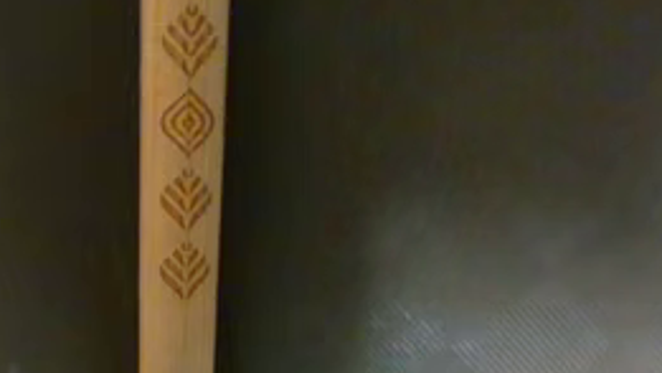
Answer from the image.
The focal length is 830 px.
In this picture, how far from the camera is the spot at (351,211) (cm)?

About 8.5 centimeters

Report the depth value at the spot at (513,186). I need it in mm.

About 87 millimeters

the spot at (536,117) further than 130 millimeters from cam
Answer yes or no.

No

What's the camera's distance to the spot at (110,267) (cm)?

About 8.3 centimeters

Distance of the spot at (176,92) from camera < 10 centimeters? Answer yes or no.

Yes

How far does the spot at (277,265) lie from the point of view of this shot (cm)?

About 8.5 centimeters

